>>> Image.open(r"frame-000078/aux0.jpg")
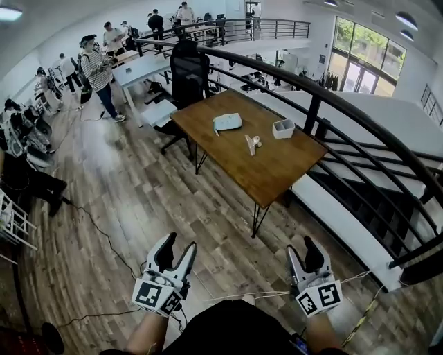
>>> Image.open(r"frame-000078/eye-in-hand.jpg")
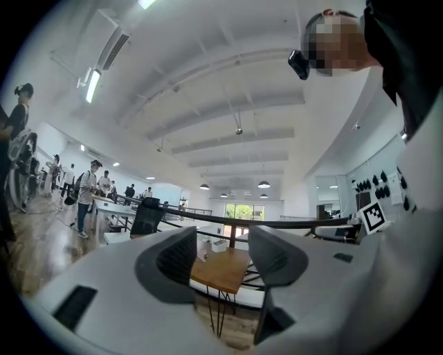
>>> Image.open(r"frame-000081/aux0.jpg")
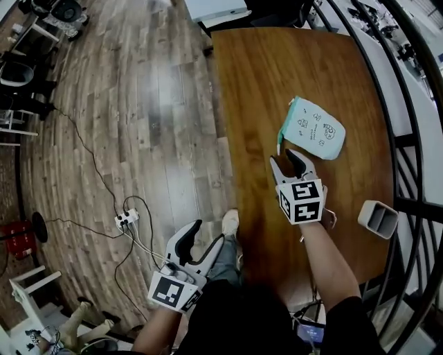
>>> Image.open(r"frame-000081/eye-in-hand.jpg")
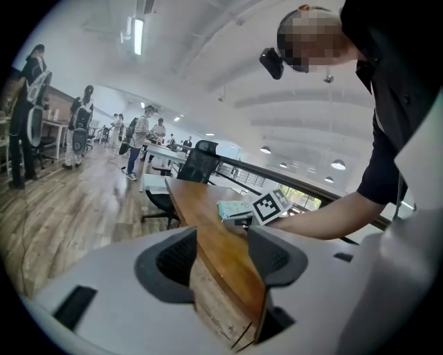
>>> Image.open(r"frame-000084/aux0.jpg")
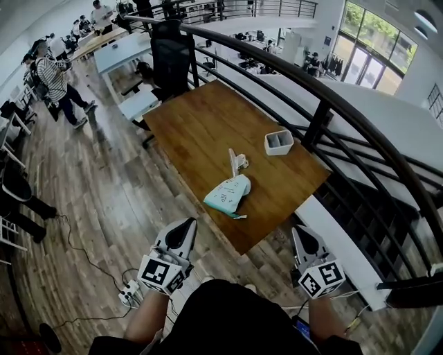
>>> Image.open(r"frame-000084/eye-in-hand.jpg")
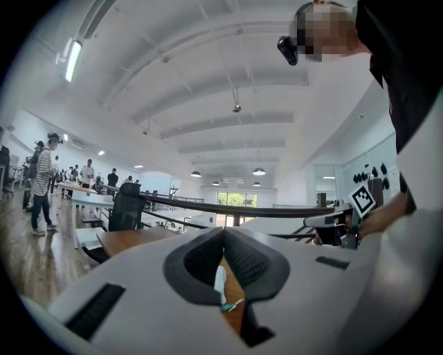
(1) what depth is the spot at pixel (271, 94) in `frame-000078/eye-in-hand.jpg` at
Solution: 1.96 m or so.
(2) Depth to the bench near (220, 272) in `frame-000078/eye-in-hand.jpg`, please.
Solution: The camera is 0.47 m from the bench near (220, 272) in `frame-000078/eye-in-hand.jpg`.
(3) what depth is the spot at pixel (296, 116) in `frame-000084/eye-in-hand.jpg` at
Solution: I'd estimate 2.61 m.
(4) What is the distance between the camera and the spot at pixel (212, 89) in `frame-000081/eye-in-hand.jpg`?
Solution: 3.24 m, roughly.
